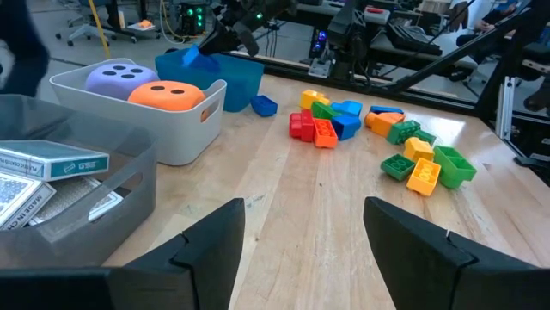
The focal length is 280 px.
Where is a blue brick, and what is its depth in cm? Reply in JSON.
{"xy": [264, 107], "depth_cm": 52.6}
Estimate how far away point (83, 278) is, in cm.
3.4
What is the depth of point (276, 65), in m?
0.809
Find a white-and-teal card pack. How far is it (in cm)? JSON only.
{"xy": [40, 159], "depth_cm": 24.1}
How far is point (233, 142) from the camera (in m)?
0.440
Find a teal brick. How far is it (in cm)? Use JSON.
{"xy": [398, 166], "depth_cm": 40.7}
